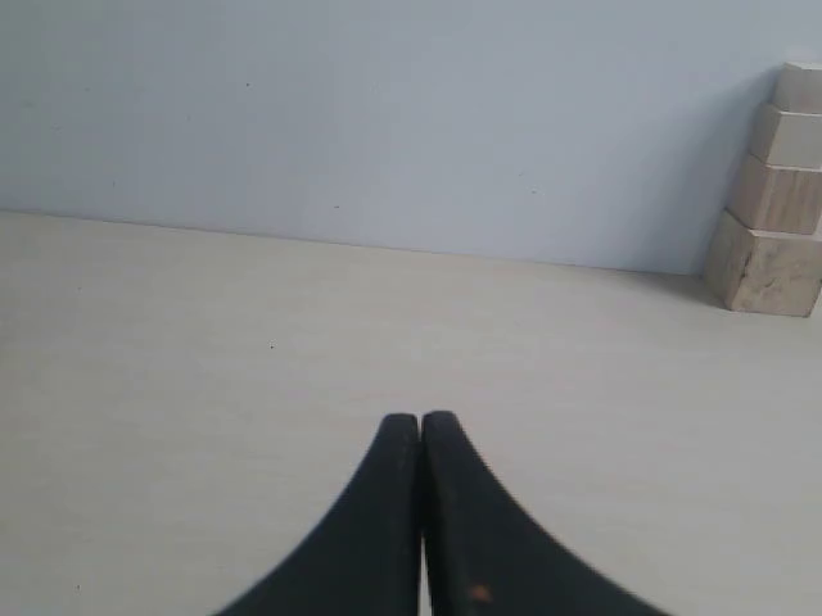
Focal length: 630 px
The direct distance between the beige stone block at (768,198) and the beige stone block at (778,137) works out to 5.4 centimetres.
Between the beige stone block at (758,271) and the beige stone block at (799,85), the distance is 16.8 centimetres.
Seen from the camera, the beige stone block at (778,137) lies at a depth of 57.2 centimetres.
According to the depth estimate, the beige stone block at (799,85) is 56.2 centimetres from the camera.
